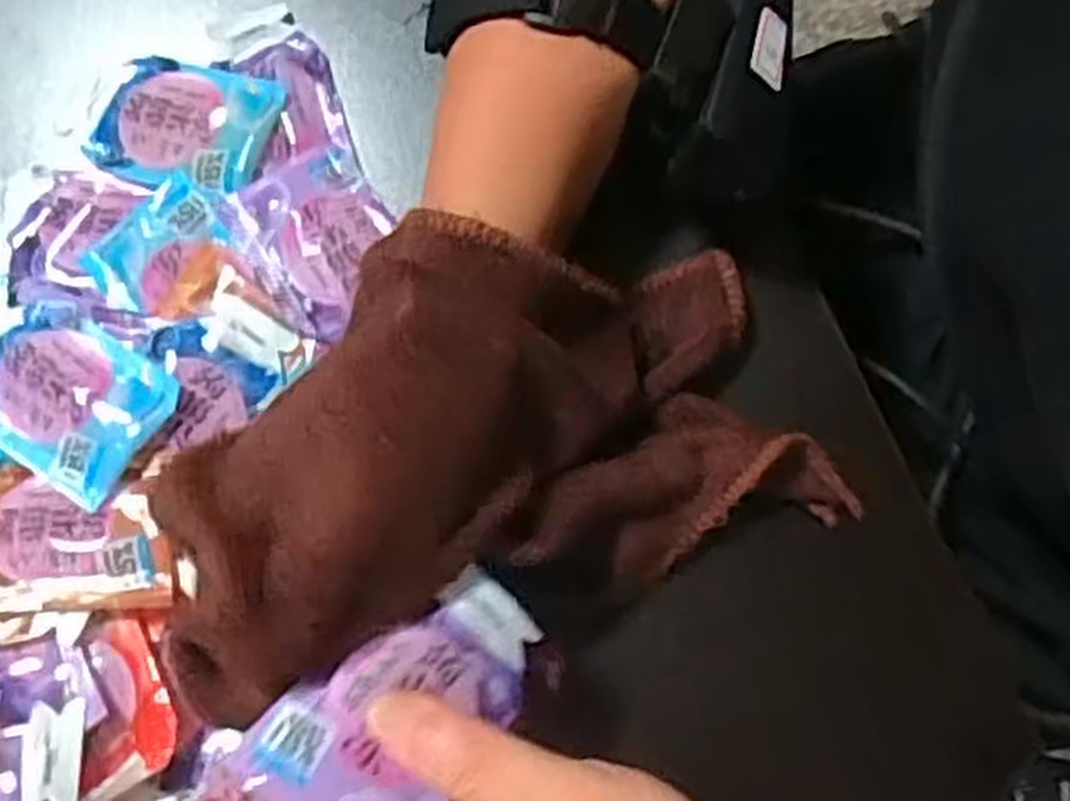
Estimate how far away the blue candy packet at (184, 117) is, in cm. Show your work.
Opposite edges: (91, 125), (277, 124)
True size ≈ 6.6 cm
Size in pixels = √((277 − 91)² + (125 − 124)²) = 186 px
Focal length ≈ 1040 px
Depth = focal length × true size ÷ size in pixels = 1040 × 6.6 ÷ 186 = 36.9 cm
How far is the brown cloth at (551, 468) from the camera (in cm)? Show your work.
Opposite edges: (170, 670), (830, 459)
True size ≈ 19.7 cm
Size in pixels = √((830 − 170)² + (670 − 459)²) = 693 px
Depth = focal length × true size ÷ size in pixels = 1040 × 19.7 ÷ 693 = 29.6 cm
